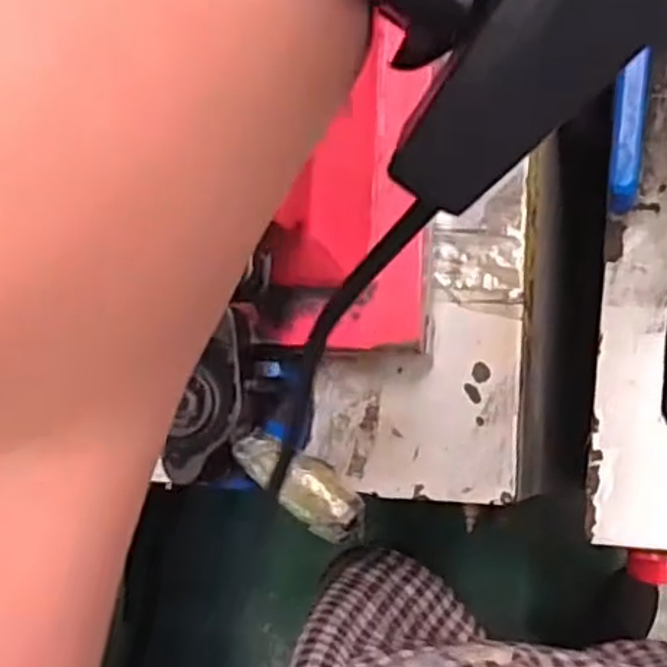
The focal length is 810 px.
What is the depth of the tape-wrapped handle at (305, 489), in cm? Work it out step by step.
Endpoints: (245, 436), (357, 537)
Real size: about 9.0 cm
Size in the image = sqrt((357 - 245)^2 + (537 - 436)^2) = 151 px
Depth = focal length * real size / size in the image = 810 * 9.0 / 151 = 48.3 cm
